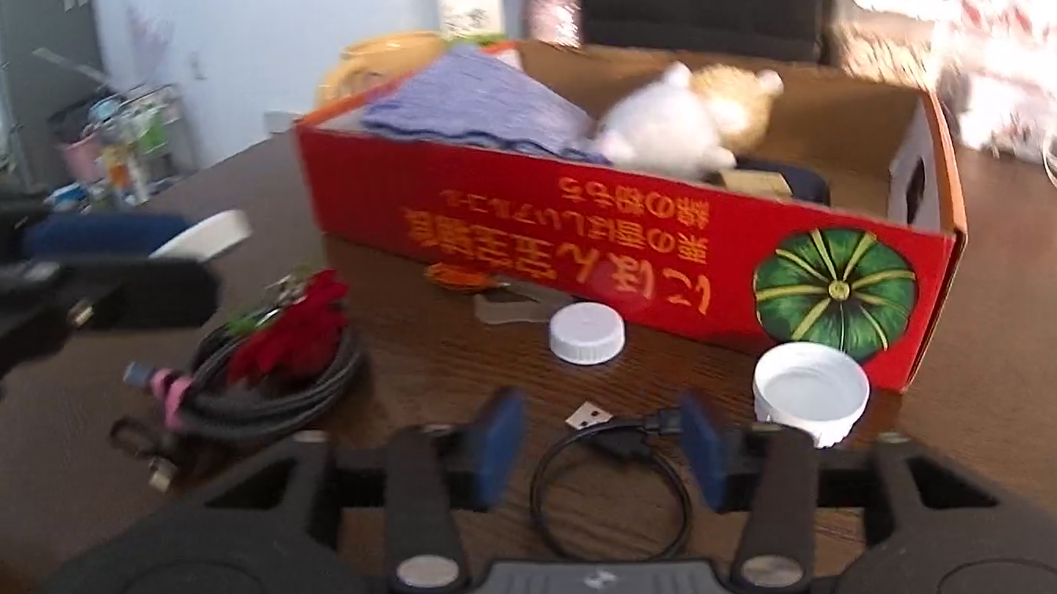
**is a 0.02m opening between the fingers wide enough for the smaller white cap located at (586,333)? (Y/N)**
N

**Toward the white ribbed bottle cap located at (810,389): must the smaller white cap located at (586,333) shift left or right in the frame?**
right

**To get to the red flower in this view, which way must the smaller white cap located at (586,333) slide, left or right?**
left

